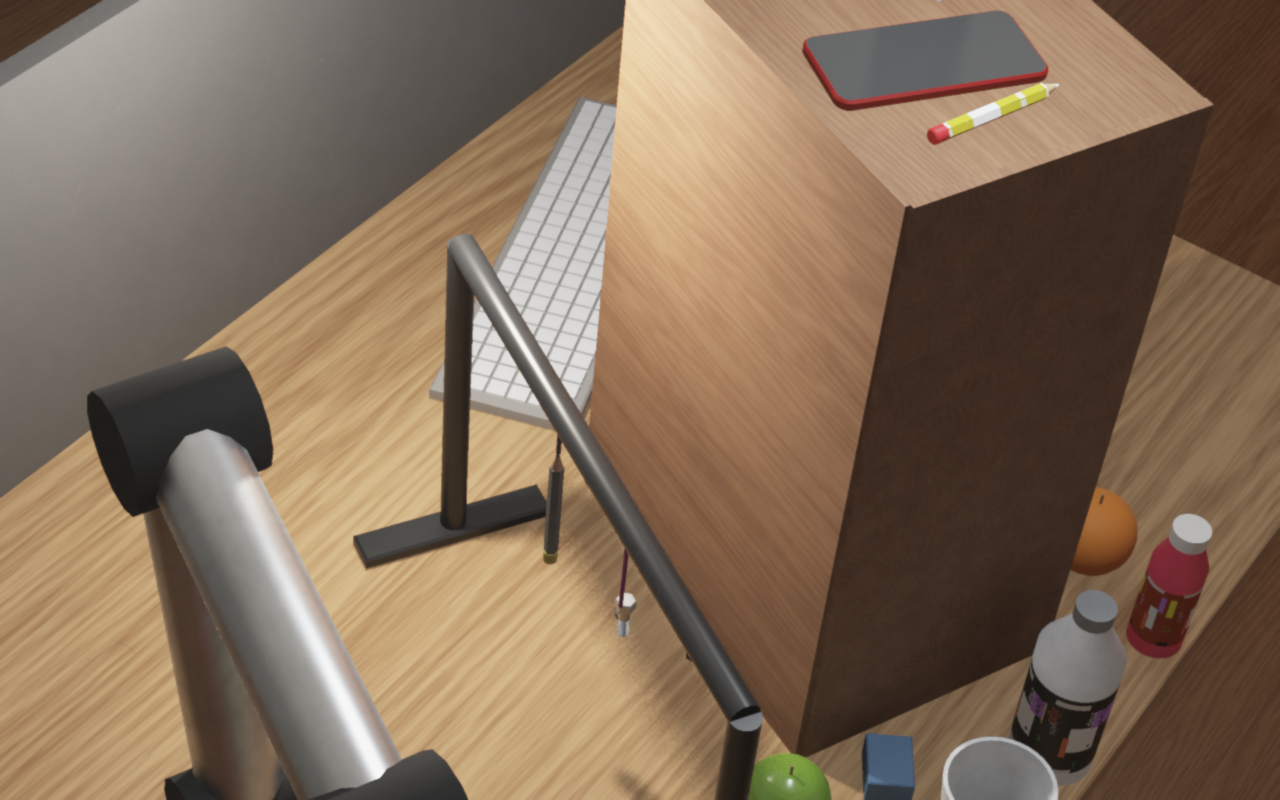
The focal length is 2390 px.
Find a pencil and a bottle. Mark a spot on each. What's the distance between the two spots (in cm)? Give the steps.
Pencil: at (553, 511), depth ~ 167.7 cm
Bottle: at (1071, 687), depth ~ 172.5 cm
Difference across the image ~ 39.3 cm
Depth difference = 172.5 - 167.7 = 4.8 cm
Straight-line distance = sqrt(difference across the image**2 + depth difference**2) = sqrt(39.3**2 + 4.8**2) = 39.6 cm
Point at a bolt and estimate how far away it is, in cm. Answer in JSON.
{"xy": [625, 613], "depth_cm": 160.7}
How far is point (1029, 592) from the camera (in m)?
1.822
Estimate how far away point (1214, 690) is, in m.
3.067
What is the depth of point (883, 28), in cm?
153.6
